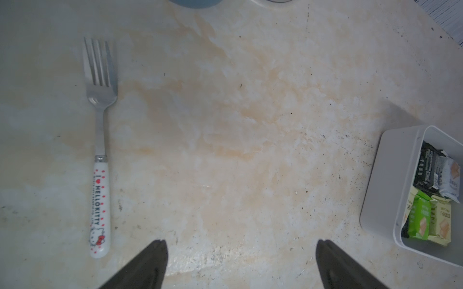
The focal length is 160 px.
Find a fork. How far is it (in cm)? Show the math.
Location: (100, 150)
Opposite edges: (99, 38), (107, 253)
Size in the image = sqrt((107 - 99)^2 + (253 - 38)^2) = 215 px
Actual size ≈ 18.9 cm
Distance from the camera = focal length * actual size / size in the image = 160 * 18.9 / 215 = 14.1 cm
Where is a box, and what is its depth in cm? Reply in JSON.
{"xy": [383, 180], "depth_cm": 27.6}
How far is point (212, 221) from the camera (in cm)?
19.4
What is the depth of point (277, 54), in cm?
22.4
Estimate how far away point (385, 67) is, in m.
0.311
